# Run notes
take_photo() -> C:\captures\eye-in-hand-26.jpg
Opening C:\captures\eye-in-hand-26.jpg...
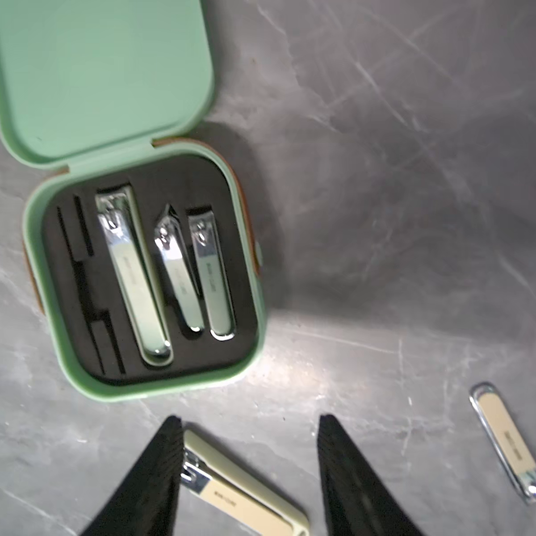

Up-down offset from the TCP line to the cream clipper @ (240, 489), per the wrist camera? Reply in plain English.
The up/down move of the end effector in its own frame that lines it up with the cream clipper @ (240, 489) is 8.6 cm down.
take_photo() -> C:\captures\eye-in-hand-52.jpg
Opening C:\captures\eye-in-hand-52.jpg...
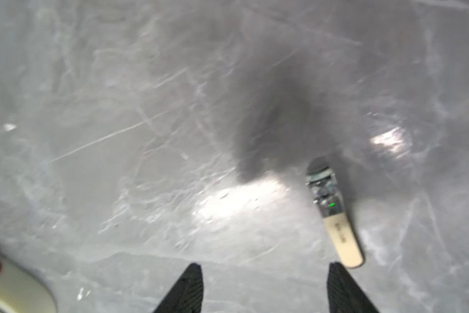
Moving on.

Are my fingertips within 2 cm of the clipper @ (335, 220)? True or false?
False
